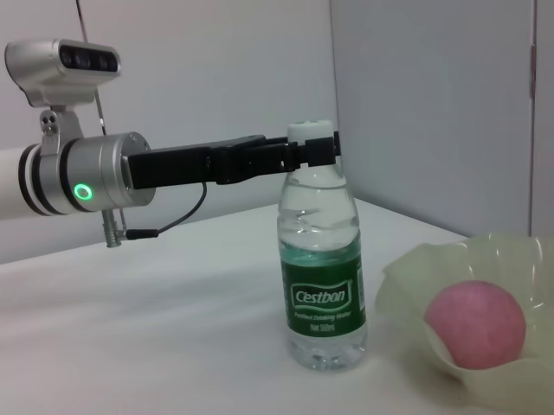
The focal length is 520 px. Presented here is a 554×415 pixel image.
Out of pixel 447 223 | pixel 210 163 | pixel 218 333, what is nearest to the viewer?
pixel 210 163

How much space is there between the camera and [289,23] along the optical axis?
78.9 centimetres

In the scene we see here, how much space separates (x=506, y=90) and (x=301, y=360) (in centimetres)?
33.5

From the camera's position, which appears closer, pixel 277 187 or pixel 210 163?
pixel 210 163

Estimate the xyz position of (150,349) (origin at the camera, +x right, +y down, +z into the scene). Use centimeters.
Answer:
(-10.8, 11.5, 43.1)

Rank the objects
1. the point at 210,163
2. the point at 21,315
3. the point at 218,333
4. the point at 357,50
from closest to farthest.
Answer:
the point at 210,163
the point at 218,333
the point at 21,315
the point at 357,50

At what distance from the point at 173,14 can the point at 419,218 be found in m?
0.434

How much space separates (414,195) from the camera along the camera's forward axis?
0.702 meters

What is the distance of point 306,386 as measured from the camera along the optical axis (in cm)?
36.5

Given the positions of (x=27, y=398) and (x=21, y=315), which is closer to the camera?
(x=27, y=398)

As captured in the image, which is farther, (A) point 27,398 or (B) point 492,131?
(B) point 492,131

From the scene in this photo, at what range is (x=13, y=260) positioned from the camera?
709 millimetres

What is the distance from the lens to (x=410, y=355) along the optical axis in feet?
1.274

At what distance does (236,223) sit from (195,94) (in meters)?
0.196

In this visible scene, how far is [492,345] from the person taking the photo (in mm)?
333

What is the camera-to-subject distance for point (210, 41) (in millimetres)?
750

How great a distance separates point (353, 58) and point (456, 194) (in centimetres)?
27.5

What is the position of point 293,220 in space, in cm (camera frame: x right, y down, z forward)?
(0.7, 0.8, 35.3)

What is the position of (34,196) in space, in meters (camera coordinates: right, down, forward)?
(-0.180, -0.009, 0.383)

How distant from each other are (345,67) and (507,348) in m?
0.556

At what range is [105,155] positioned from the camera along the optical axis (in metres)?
0.368

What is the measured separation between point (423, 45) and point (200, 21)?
31.1 cm

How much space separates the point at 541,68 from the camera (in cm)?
47.8
